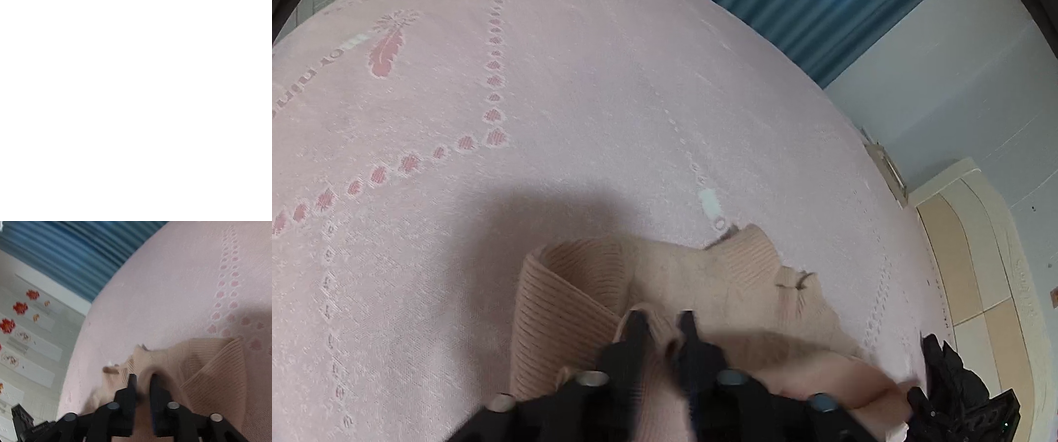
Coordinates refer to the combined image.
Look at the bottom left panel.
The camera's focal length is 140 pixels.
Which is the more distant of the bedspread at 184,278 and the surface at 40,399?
It's the surface at 40,399.

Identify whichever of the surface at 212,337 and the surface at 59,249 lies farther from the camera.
Probably the surface at 59,249.

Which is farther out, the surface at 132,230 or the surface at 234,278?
The surface at 132,230, it's more distant.

